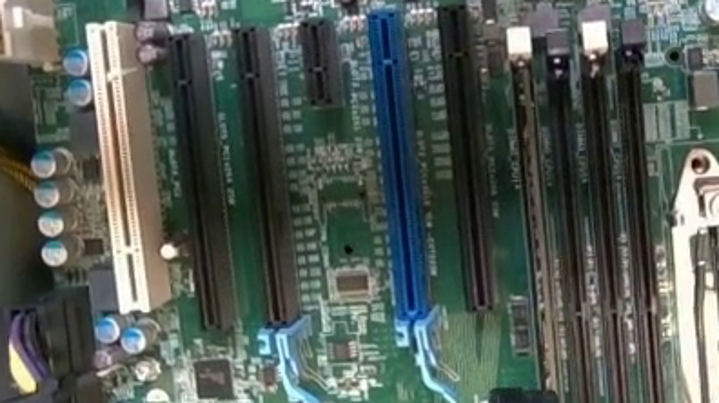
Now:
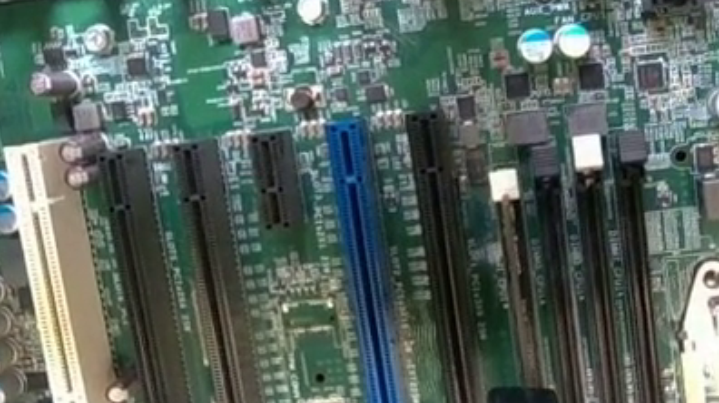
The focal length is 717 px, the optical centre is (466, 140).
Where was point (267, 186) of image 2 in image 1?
[314, 65]
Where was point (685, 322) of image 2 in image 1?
[675, 202]
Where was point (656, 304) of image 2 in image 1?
[650, 187]
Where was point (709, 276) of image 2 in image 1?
[696, 163]
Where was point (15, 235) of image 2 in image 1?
[88, 106]
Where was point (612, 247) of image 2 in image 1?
[613, 135]
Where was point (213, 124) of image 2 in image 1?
[266, 17]
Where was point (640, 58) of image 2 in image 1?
out of view
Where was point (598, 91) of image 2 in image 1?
out of view
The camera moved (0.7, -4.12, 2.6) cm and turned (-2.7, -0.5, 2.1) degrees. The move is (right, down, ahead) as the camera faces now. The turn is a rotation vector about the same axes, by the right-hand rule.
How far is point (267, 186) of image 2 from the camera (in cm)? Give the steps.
Match in image 1: (314, 65)
Lens distortion: small
With the camera's turn undone = (314, 65) rotated by (2.7, 0.5, -2.1) degrees = (316, 36)
Parallax in y = 36 − 186 = -150 px
Pixels from centre = 36 − 140 = -104 px
Depth = (focal length × move down − pixels from centre × move ahead) ÷ parallax = (717 × (-4.12) − (-104) × 2.6) ÷ (-150) = (-2954.04 − (-270.4)) ÷ (-150) = -2683.64 ÷ (-150) = 17.9 cm
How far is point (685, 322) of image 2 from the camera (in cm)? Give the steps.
Match in image 1: (675, 202)
Lens distortion: small
With the camera's turn undone = (675, 202) rotated by (2.7, 0.5, -2.1) degrees = (683, 160)
Parallax in y = 160 − 322 = -162 px
Pixels from centre = 160 − 140 = 20 px
Depth = (focal length × move down − pixels from centre × move ahead) ÷ parallax = (717 × (-4.12) − 20 × 2.6) ÷ (-162) = (-2954.04 − 52) ÷ (-162) = -3006.04 ÷ (-162) = 18.6 cm
